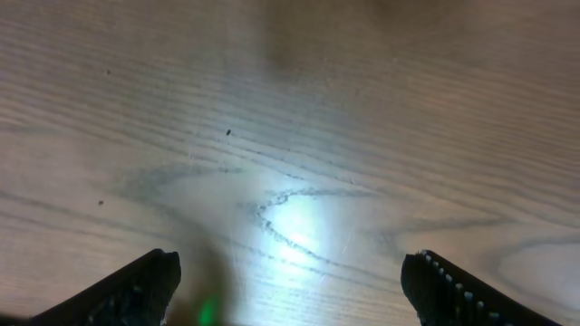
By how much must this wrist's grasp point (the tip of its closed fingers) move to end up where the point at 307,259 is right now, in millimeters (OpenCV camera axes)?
(14, 49, 158)

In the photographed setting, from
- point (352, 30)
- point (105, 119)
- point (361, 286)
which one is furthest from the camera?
point (361, 286)

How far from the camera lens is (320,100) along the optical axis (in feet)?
0.67

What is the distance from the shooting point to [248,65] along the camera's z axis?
0.644 feet

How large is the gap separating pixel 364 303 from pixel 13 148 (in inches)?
12.43

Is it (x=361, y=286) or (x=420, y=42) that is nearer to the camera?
(x=420, y=42)

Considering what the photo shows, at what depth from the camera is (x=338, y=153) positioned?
0.22 meters

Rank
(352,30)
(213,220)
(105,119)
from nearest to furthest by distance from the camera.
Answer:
(352,30)
(105,119)
(213,220)

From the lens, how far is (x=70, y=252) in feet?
0.83

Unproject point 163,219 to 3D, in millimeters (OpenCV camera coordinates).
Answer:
(-105, 46, 241)

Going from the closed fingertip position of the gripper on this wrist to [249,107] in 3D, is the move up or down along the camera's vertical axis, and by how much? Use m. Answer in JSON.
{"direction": "up", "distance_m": 0.073}

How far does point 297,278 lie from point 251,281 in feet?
0.14

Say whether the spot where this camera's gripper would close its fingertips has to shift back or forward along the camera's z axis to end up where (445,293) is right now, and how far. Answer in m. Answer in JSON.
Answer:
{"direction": "back", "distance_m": 0.018}

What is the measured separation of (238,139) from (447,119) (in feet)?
0.49

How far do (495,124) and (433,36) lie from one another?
0.259ft

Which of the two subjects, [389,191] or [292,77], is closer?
[292,77]

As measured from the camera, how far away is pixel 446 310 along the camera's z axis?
7.8 cm

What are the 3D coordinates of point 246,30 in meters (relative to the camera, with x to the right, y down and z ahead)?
(-0.030, -0.086, 0.188)

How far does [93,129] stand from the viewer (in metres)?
0.21

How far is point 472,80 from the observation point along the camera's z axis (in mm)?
197

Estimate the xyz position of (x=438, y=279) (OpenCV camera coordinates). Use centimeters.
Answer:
(4.1, 3.2, 8.1)

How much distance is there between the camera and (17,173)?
0.746 ft

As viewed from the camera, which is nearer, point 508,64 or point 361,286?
point 508,64

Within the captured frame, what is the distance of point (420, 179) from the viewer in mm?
225

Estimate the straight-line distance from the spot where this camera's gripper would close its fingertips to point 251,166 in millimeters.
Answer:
134

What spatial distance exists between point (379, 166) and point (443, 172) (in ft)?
0.16

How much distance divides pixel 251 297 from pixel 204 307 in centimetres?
4.7
